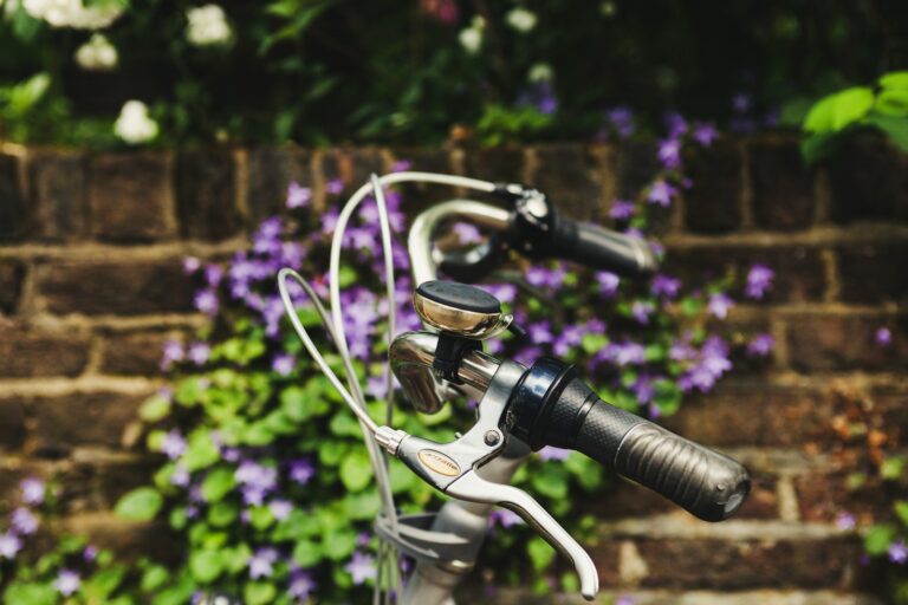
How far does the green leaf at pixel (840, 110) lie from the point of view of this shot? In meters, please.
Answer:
0.673 m.
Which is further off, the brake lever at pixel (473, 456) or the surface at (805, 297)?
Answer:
The surface at (805, 297).
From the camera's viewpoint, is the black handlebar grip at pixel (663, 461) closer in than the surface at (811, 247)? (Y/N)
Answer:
Y.
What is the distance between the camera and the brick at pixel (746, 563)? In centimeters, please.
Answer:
83.4 cm.
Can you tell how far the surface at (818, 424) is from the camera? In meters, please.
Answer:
0.825 m.
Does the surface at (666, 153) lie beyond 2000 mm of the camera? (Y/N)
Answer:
N.
